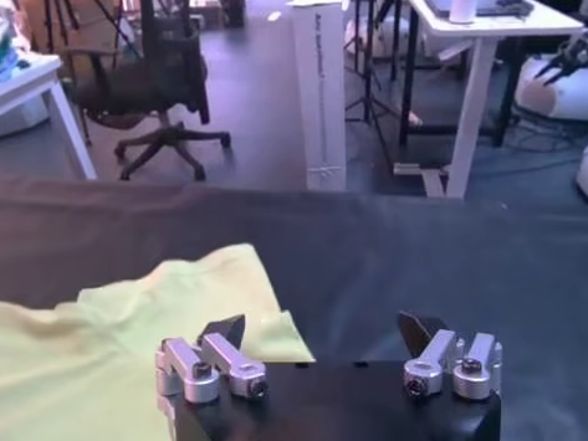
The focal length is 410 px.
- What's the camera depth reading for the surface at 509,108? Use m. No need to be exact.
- 2.0 metres.
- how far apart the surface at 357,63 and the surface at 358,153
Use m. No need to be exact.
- 1.4 metres.
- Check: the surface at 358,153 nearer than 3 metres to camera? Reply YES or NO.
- YES.
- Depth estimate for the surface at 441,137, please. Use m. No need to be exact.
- 2.2 metres.
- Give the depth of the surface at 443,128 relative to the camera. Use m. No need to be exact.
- 2.2 metres.
